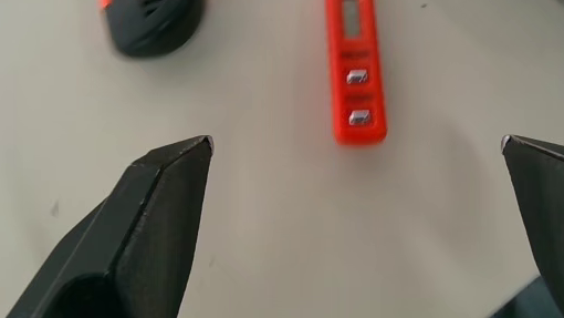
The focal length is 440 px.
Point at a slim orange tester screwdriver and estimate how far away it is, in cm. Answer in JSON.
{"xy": [354, 60], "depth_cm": 14.6}
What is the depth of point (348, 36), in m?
0.148
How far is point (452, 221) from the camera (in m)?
0.142
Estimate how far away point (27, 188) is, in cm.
15.1
